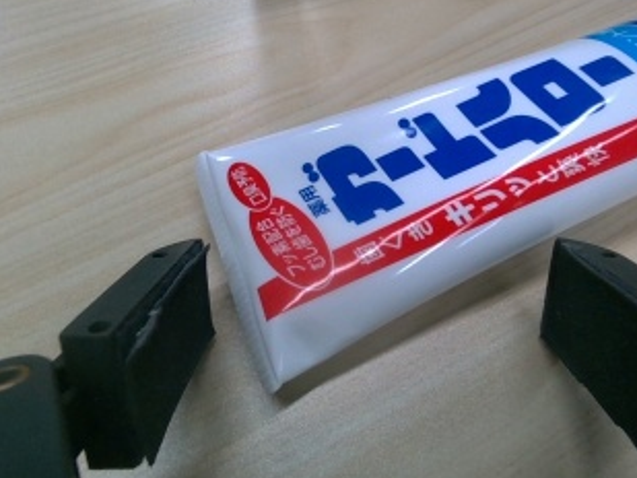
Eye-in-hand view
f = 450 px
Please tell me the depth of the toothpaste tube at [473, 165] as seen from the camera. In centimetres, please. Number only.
9.4
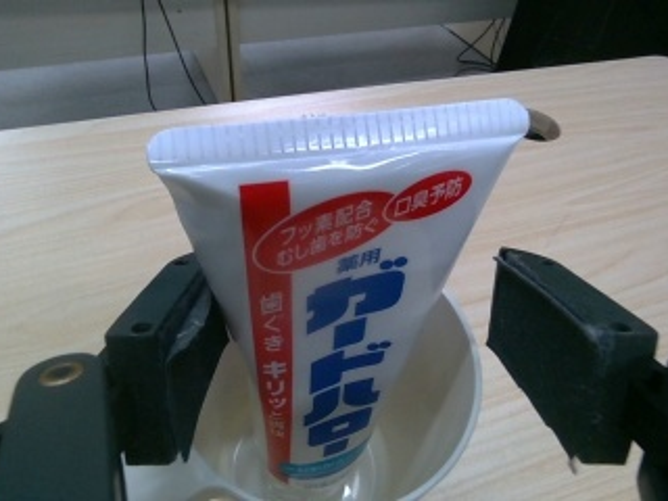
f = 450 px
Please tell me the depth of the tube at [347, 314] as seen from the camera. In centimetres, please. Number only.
7.4
